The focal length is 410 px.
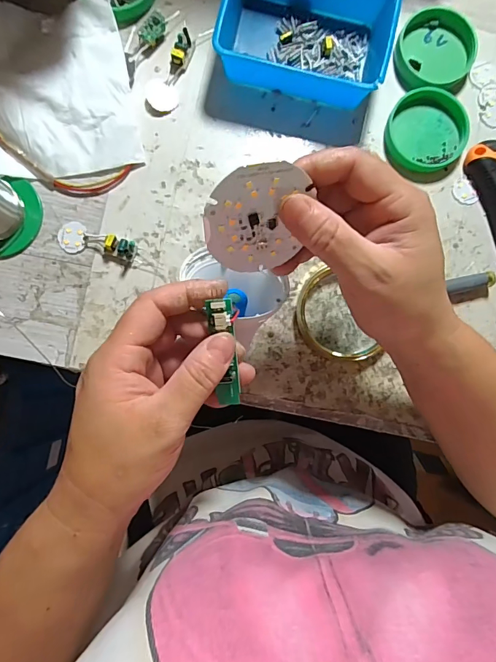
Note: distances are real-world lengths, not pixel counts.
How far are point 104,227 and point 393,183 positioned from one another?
0.22m

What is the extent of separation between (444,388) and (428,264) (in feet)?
0.26

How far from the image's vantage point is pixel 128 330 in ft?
0.66

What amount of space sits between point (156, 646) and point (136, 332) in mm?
137

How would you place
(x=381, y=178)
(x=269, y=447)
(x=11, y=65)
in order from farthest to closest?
(x=269, y=447) → (x=11, y=65) → (x=381, y=178)

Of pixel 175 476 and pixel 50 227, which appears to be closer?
pixel 50 227

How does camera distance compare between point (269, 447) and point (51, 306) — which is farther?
point (269, 447)

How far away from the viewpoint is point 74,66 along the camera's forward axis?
322 mm

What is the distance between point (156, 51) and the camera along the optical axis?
334 mm

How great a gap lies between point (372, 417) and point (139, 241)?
0.23m

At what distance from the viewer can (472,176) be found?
0.34 metres

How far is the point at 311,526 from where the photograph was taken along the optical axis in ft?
0.91

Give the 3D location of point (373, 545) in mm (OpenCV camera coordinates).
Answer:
(75, 129, 242)

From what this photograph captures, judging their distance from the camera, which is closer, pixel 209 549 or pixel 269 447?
pixel 209 549

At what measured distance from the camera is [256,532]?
9.71 inches

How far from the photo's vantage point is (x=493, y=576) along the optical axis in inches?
7.94

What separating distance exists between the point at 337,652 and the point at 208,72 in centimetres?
39.0

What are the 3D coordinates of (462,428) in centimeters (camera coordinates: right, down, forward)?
(13.7, 6.2, 25.8)

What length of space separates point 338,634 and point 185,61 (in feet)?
1.30

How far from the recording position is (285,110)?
0.34 metres

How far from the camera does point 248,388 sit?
0.32 meters

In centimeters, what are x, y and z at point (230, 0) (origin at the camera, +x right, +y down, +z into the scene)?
(-1.3, -24.6, 30.7)

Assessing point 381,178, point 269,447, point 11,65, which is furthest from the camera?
point 269,447
